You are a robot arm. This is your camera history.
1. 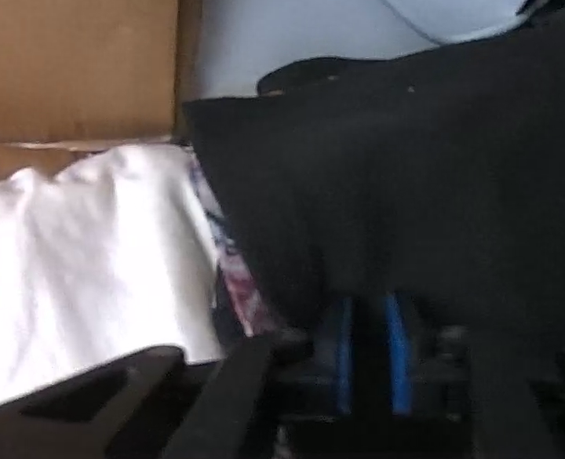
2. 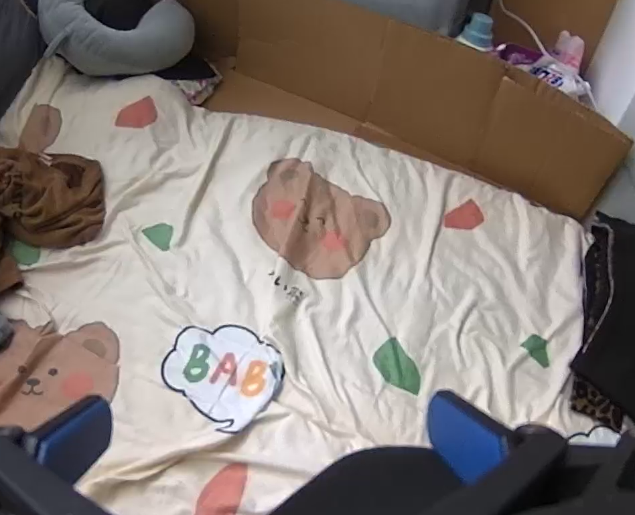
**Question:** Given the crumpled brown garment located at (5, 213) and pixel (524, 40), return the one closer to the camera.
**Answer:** the crumpled brown garment located at (5, 213)

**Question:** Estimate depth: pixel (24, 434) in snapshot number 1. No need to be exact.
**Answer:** approximately 7 centimeters

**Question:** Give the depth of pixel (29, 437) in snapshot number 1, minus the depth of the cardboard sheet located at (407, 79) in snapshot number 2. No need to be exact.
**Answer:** -73 centimeters

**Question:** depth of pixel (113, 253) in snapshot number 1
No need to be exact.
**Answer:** approximately 26 centimeters

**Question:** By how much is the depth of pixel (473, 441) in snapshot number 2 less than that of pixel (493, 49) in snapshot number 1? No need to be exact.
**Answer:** 14 centimeters

